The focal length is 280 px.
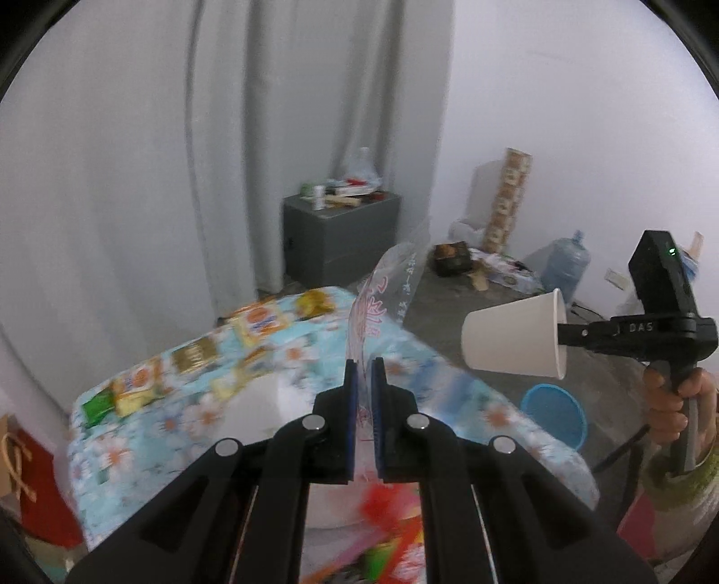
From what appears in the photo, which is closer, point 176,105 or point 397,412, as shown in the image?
point 397,412

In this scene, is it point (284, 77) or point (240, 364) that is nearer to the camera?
point (240, 364)

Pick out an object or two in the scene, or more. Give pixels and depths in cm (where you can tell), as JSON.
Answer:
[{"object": "blue basket", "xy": [555, 416], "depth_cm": 67.6}, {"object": "white crumpled paper", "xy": [261, 404], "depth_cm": 27.7}, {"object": "clear plastic bag", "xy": [390, 292]}, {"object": "white paper cup", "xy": [512, 335]}, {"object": "table", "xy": [503, 418], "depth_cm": 33.0}, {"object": "green packet", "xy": [100, 404]}]

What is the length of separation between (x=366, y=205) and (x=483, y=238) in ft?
2.941

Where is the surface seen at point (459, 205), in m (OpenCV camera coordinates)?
(0.666, -0.648, 1.709)

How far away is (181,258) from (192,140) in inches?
16.90

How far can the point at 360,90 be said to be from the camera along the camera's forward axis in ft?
3.739

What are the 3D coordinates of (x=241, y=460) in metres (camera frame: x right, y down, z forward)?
(-0.033, 0.044, 0.062)

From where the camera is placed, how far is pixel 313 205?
1161mm

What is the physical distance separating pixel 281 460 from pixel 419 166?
156.5 cm

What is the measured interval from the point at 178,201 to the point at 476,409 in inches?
39.87

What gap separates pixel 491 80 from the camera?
1207mm

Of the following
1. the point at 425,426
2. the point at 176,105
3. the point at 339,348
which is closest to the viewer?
the point at 425,426

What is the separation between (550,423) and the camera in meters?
0.675

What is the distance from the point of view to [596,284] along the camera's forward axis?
1.331 meters

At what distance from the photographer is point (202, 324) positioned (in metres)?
1.037

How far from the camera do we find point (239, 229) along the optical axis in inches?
38.09

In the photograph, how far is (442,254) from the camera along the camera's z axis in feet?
5.022
